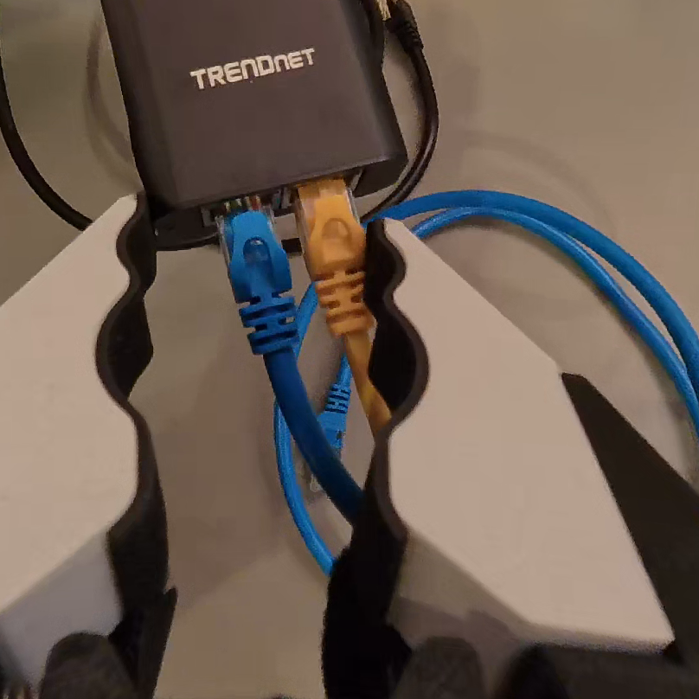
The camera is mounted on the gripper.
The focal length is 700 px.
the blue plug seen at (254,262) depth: 13.2 cm
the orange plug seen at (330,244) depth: 13.4 cm
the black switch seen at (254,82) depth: 13.1 cm
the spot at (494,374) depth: 9.5 cm
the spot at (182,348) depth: 28.8 cm
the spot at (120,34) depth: 12.8 cm
